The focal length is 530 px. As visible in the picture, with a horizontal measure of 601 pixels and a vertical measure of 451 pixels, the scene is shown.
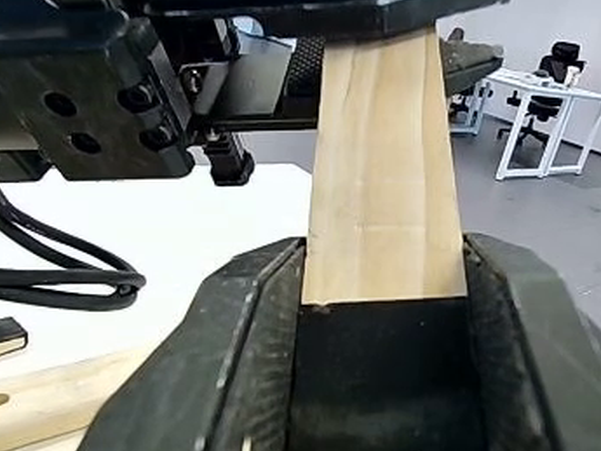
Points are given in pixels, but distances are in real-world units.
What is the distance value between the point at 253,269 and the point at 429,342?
0.103ft

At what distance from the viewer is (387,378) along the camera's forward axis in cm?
8.4

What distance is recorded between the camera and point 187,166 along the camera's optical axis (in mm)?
159

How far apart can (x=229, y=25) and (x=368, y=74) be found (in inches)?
2.57

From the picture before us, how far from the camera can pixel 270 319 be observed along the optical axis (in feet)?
0.25

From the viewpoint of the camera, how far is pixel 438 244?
96 mm

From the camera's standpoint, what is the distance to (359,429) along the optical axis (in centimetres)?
8.1

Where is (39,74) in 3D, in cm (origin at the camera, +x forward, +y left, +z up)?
(13.6, 6.0, 3.6)

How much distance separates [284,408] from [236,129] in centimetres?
11.1

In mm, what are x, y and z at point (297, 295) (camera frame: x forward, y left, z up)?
(91, 0, -12)

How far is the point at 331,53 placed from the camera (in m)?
0.13

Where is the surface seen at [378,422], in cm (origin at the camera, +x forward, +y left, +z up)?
(8.1, -1.2, -3.0)

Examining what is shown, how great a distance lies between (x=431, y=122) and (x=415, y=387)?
0.191ft

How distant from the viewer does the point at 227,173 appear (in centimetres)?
21.0

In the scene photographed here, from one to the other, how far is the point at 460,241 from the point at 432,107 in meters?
0.04

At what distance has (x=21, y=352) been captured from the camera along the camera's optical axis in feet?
1.24

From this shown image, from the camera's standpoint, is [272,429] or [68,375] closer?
[272,429]

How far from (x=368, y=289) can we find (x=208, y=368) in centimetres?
3.7

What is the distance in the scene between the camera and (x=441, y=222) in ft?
0.32
